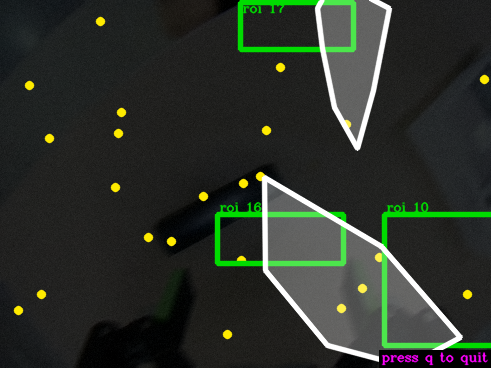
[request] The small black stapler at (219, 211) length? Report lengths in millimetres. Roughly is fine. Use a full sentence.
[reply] The estimate for the length of the small black stapler at (219, 211) is 109 millimeters.
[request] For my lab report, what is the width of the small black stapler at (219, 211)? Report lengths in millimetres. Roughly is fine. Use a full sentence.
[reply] Width-wise, the small black stapler at (219, 211) comes in at 29 millimeters.
